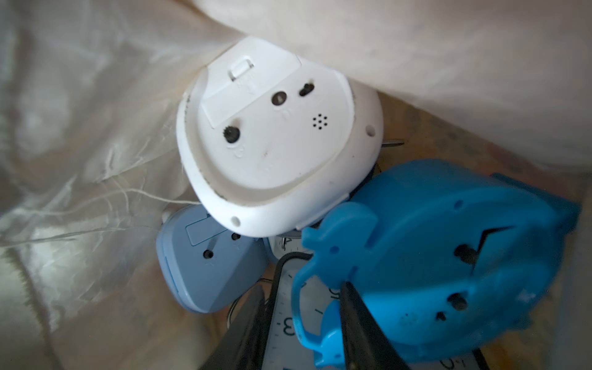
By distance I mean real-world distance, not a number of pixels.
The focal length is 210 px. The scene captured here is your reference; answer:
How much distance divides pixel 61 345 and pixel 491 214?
0.277 m

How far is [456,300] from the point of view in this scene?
10.0 centimetres

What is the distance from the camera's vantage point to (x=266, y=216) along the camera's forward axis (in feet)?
0.298

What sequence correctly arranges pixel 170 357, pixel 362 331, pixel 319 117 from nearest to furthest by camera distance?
1. pixel 362 331
2. pixel 319 117
3. pixel 170 357

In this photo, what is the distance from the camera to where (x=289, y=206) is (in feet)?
0.292

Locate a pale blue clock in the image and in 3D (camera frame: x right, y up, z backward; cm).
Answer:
(205, 262), at (-7.8, -6.4, -17.5)

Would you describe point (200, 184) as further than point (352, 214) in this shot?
Yes

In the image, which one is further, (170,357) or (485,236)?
(170,357)

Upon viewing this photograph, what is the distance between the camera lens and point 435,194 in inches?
3.05

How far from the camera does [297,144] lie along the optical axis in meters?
0.091

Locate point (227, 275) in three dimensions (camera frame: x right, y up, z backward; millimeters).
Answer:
(-63, -78, -184)

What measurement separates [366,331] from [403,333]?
5.1 centimetres

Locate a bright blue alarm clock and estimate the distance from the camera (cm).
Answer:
(432, 256), 8.8 cm

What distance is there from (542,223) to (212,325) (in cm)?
22.2

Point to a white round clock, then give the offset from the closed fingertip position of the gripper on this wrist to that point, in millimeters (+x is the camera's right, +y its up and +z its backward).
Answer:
[275, 144], offset (-11, 67, 1)

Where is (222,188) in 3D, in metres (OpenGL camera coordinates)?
(-0.035, -0.003, -0.096)

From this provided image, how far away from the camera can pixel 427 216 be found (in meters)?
0.077

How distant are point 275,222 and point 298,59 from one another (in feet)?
0.229

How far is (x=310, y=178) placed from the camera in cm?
8.7

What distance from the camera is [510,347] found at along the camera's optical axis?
13.0 centimetres
